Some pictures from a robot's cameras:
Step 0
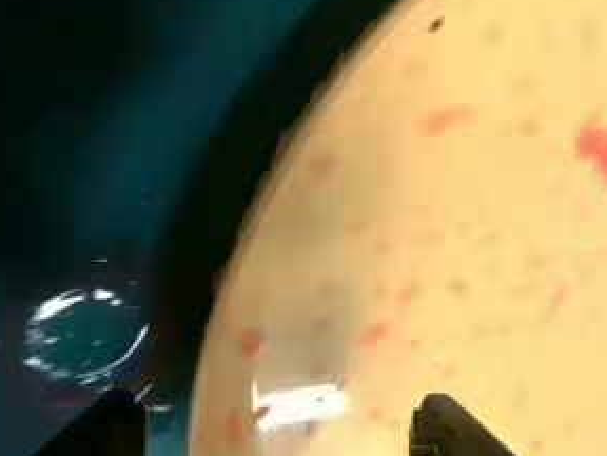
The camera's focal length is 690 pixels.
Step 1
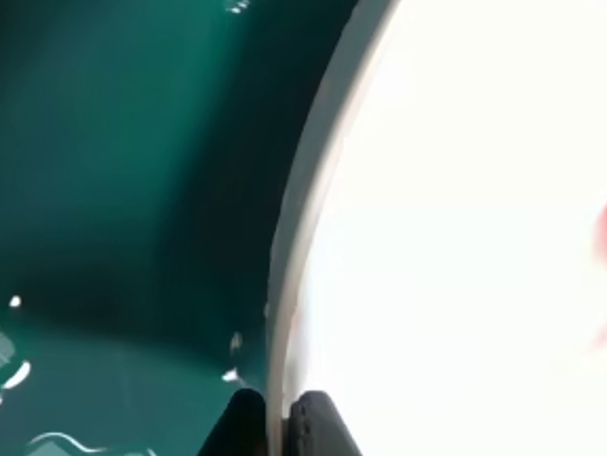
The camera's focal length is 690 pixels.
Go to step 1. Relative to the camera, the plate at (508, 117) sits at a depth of 4 inches.
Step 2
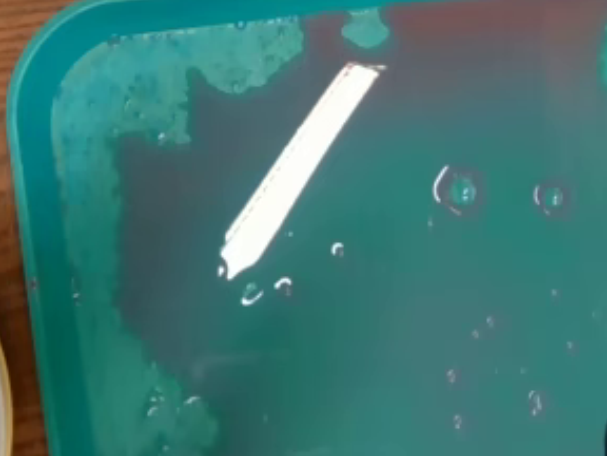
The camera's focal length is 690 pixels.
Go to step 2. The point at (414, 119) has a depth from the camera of 11 inches.
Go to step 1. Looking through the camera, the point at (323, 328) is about 4 inches away.
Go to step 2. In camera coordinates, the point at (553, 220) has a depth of 12 inches.
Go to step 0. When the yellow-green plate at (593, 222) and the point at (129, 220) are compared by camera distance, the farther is the yellow-green plate at (593, 222).
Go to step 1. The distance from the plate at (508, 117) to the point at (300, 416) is 2 inches.
